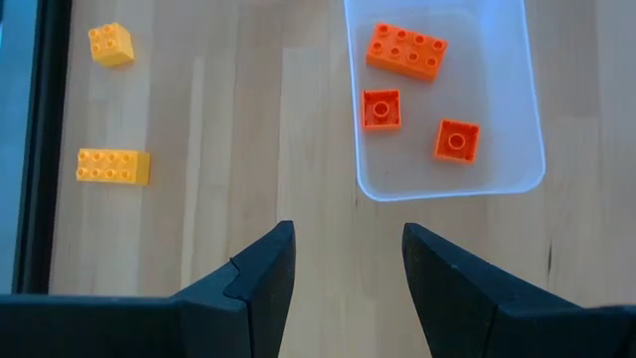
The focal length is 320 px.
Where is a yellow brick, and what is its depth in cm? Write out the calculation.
Position in the image: (120, 167)
Opposite edges: (78, 164), (148, 168)
Size in pixels = √((148 - 78)² + (168 - 164)²) = 70 px
True size ≈ 6.9 cm
Distance = focal length × true size / size in pixels = 320 × 6.9 / 70 = 31.5 cm
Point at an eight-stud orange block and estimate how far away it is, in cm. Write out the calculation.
Position in the image: (404, 53)
Opposite edges: (370, 42), (441, 62)
Size in pixels = √((441 - 370)² + (62 - 42)²) = 74 px
True size ≈ 6.5 cm
Distance = focal length × true size / size in pixels = 320 × 6.5 / 74 = 28.1 cm
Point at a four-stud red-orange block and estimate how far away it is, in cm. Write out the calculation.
Position in the image: (381, 100)
Opposite edges: (362, 110), (400, 109)
Size in pixels = √((400 - 362)² + (110 - 109)²) = 38 px
True size ≈ 3.3 cm
Distance = focal length × true size / size in pixels = 320 × 3.3 / 38 = 27.8 cm
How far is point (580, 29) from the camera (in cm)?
28.4
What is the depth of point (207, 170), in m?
0.318
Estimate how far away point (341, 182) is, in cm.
29.9
